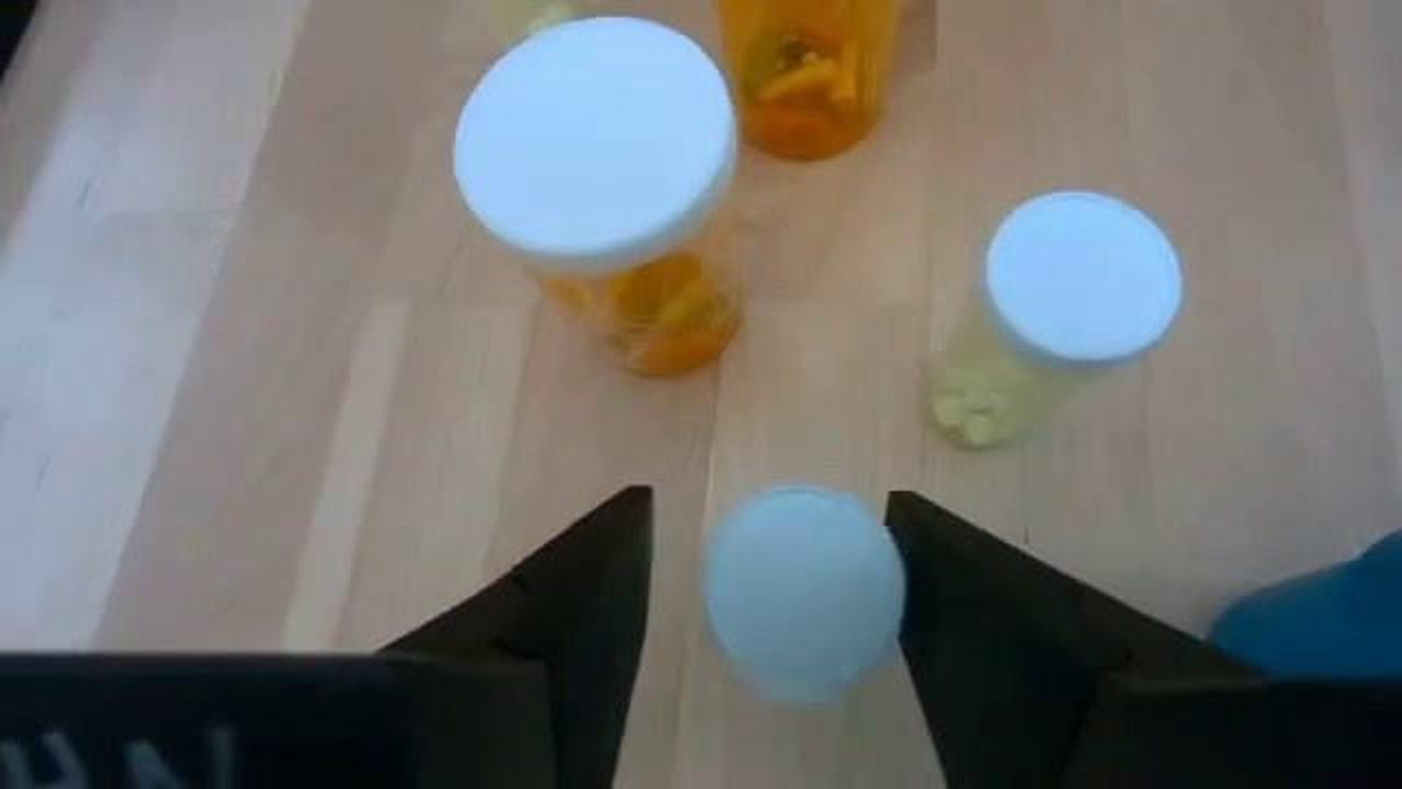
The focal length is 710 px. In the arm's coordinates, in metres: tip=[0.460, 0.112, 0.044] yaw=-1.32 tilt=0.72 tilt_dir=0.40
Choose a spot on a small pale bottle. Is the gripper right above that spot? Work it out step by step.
Small pale bottle: at (805, 592)
Where the gripper would land: (773, 525)
Error right in the image ≈ 0.005 m
Error up in the image ≈ -0.012 m
Image right, in the arm's axes = (cos(yaw), sin(yaw)) = (cos(-1.32), sin(-1.32)) = (0.248, -0.969)
Image up, in the arm's axes = (-sin(yaw), cos(yaw)) = (0.969, 0.248)
Move = error right * image right + error up * image up = 0.005 * (0.248, -0.969) + (-0.012) * (0.969, 0.248) = (-0.010, -0.008) m
Goal = tip + move = (0.460, 0.112) + (-0.010, -0.008) = (0.450, 0.104) m
Length of the move = sqrt((-0.010)^2 + (-0.008)^2) = 0.013 m
Lined up (within 0.02 m)? 0.013 < 0.02, so yes
